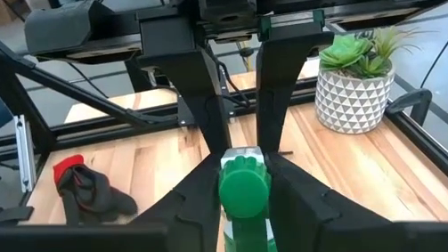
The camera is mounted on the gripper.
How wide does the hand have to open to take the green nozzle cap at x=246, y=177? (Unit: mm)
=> Just about 14 millimetres.
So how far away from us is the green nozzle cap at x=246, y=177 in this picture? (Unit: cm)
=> Approximately 8.1 centimetres.
